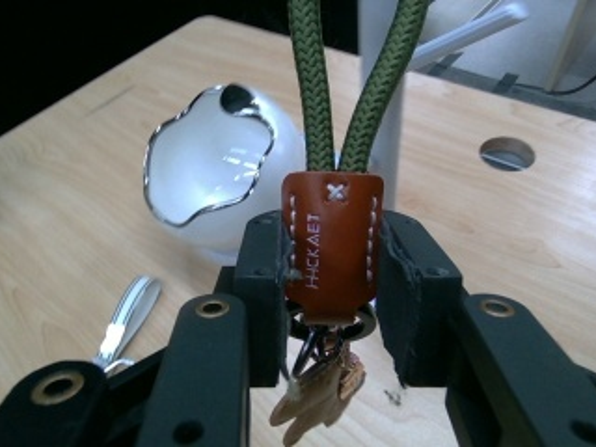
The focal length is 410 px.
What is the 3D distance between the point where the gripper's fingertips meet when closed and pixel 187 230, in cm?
19.7

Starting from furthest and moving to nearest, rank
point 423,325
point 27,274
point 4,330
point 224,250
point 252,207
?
point 27,274 → point 4,330 → point 224,250 → point 252,207 → point 423,325

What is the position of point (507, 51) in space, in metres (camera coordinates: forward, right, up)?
(1.665, 0.867, 0.713)

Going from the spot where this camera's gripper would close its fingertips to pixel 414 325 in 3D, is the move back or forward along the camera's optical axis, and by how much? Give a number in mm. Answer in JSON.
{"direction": "back", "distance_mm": 35}

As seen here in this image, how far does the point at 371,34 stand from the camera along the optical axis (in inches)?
6.47

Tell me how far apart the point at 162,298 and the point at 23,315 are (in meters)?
0.13

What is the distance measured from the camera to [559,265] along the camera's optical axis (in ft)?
1.01

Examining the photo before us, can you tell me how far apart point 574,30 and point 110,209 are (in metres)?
1.59

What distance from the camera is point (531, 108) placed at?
427 millimetres

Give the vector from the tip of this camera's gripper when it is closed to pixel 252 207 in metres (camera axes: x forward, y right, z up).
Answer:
(0.171, -0.040, 0.018)

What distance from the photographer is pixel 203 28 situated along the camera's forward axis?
0.65m

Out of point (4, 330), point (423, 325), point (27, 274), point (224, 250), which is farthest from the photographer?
point (27, 274)

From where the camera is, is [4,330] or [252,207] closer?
[252,207]

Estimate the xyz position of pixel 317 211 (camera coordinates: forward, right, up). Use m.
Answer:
(0.089, 0.004, 0.003)

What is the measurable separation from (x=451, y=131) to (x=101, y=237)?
369 mm

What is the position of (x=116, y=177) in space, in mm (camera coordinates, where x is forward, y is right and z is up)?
(450, -202, 51)

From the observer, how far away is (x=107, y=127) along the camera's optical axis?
0.51 m

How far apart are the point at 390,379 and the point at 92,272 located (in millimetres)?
275

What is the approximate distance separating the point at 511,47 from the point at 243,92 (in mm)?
1772

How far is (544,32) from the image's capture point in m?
1.70

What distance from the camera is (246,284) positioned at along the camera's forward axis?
74 mm

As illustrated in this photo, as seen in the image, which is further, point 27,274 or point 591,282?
point 27,274

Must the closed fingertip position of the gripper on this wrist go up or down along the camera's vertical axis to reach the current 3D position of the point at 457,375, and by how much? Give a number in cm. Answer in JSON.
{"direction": "down", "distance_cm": 2.2}

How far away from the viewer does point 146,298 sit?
32.9 cm

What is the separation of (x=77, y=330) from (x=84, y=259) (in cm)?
7.4

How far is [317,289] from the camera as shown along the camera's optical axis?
9.1 centimetres
